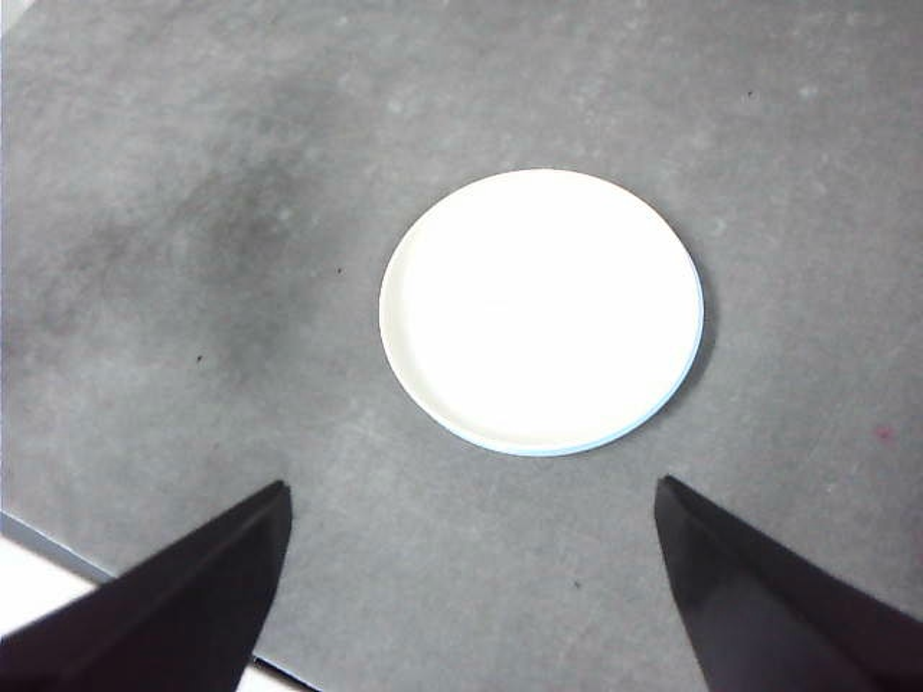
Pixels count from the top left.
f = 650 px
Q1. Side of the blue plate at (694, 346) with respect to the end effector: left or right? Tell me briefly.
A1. right

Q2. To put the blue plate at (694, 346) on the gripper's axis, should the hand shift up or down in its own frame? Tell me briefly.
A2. Shift down.

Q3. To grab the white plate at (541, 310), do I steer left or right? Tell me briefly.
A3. Right, as far as I can tell.

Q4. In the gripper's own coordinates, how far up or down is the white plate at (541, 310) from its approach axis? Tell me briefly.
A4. Move 6.7 cm down.

